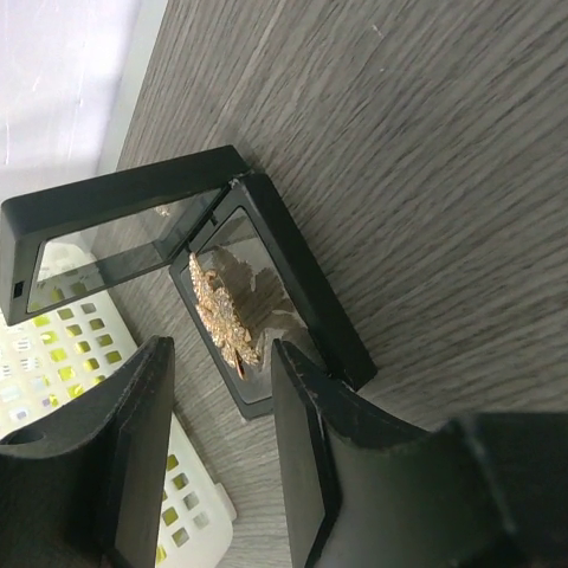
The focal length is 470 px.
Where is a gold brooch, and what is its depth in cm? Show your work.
Position in the image: (214, 307)
Edges: (189, 256), (243, 361)
Size in pixels = √((243 - 189)² + (361 - 256)²) = 118 px
Actual size ≈ 4.0 cm
Distance from the camera = focal length × actual size / size in pixels = 470 × 4.0 / 118 = 15.9 cm
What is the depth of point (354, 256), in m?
0.12
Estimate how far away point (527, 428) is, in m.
0.03
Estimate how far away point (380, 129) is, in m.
0.10
